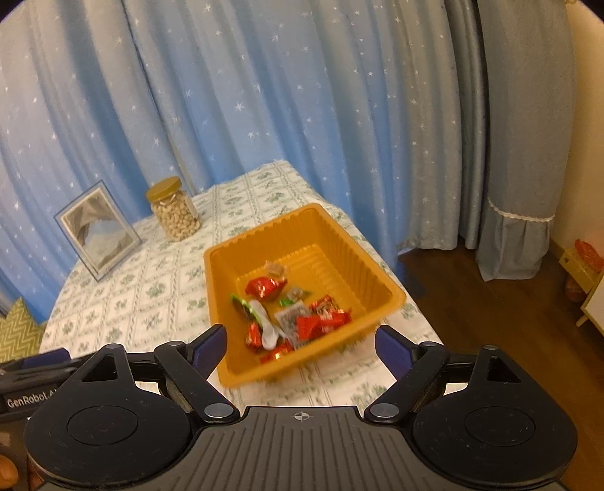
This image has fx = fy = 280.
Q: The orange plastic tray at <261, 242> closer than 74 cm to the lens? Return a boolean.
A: True
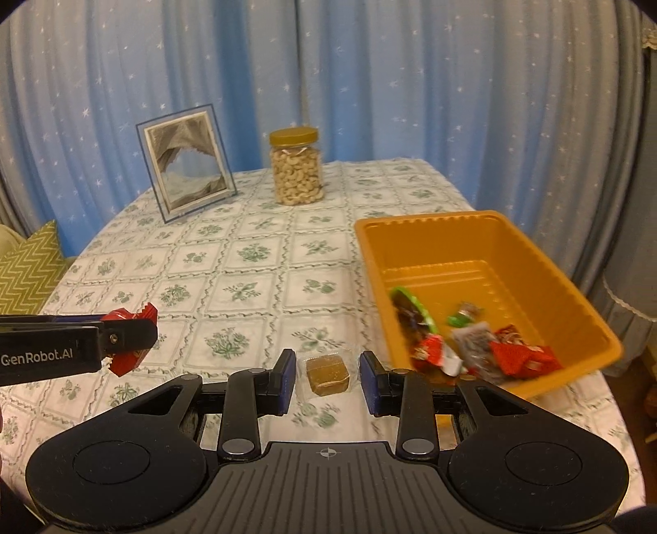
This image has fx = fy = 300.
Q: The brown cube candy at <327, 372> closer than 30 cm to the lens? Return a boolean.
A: True
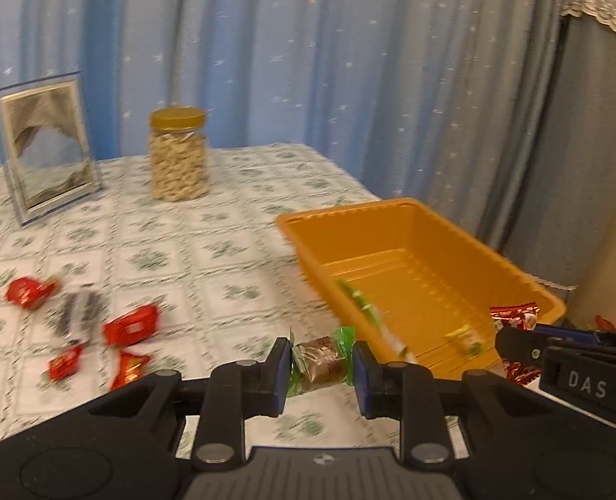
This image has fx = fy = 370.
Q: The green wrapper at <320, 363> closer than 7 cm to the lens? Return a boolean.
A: False
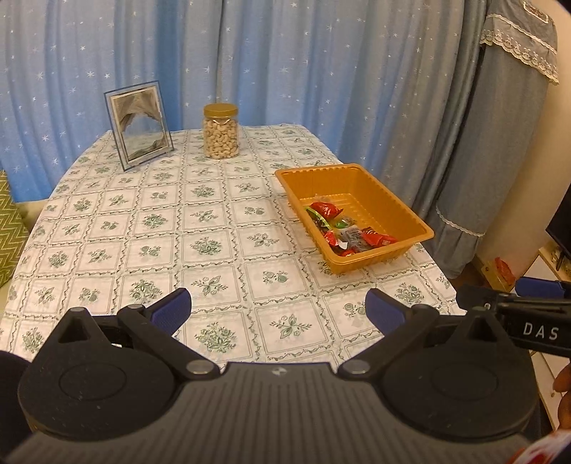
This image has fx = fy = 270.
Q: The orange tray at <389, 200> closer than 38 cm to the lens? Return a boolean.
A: False
